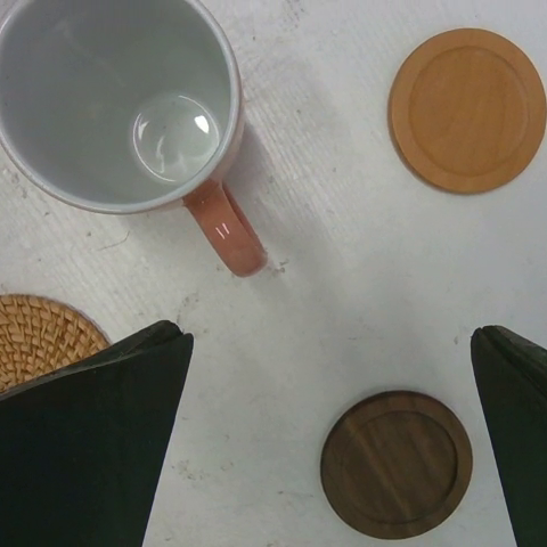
Input: On which side of the gripper's jaws does the salmon-pink cup appear in the photo, left or right?
Output: left
Input: The dark brown coaster at pixel column 396, row 464 doesn't move. Which way, right or left, does the salmon-pink cup need to travel in the image to reach it?
Output: right
Input: To back off from the smooth orange coaster at pixel column 467, row 109, should the gripper slide right or left?
Output: left
Input: I need the image direction: is the smooth orange coaster at pixel column 467, row 109 up or down from the dark brown coaster at pixel column 396, row 464 in this shot?
Output: up
Input: The dark brown coaster at pixel column 396, row 464 is the goal: which vertical direction on screen gets the salmon-pink cup there?
Output: down
